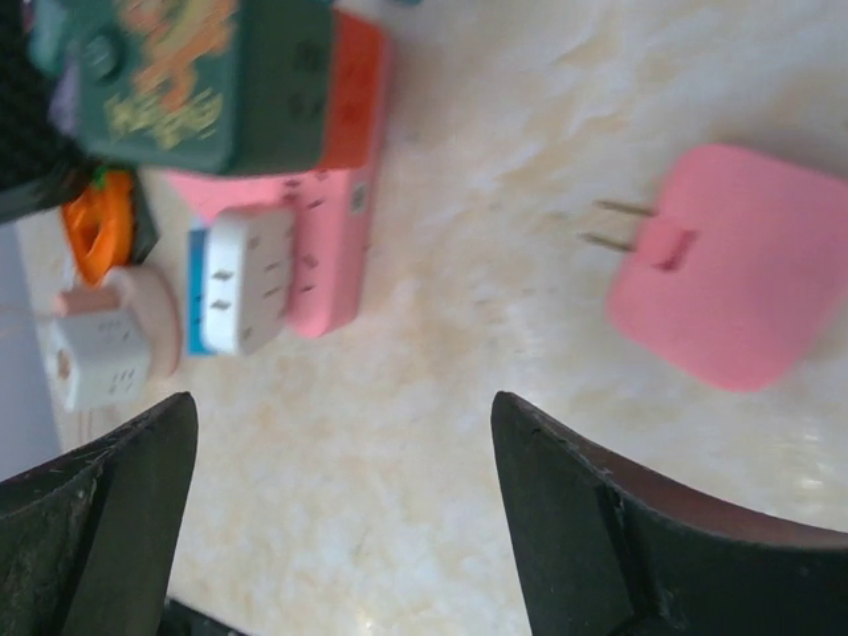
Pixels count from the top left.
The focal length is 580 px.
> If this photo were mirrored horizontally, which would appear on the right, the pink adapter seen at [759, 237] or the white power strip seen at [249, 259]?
The white power strip.
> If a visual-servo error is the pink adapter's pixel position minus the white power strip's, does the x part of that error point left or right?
Right.
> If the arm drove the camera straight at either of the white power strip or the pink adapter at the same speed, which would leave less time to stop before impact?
The pink adapter.
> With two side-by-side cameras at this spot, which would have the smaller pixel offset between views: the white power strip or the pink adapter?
The white power strip.
